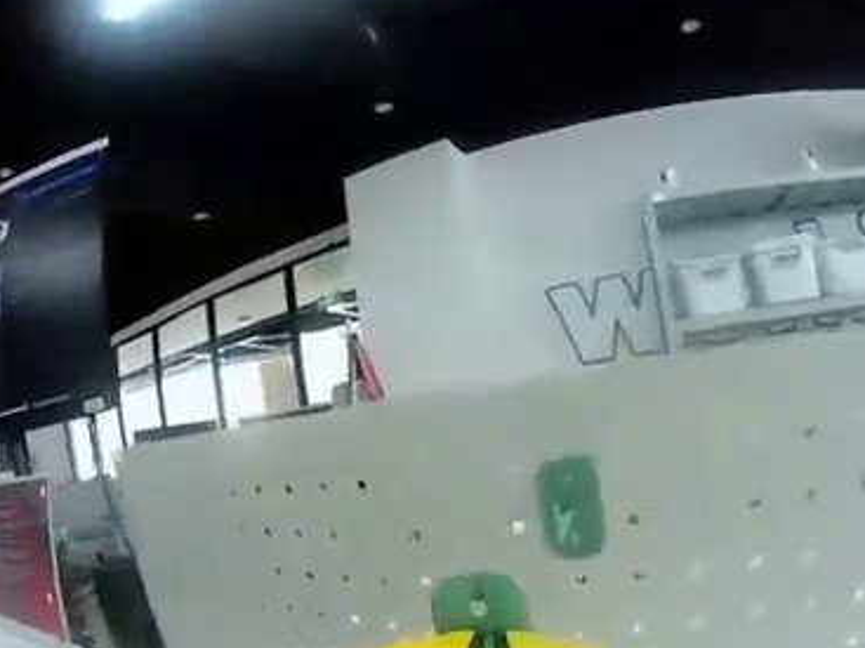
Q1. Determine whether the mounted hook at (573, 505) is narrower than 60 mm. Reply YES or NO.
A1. YES

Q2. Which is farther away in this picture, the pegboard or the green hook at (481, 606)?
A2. pegboard

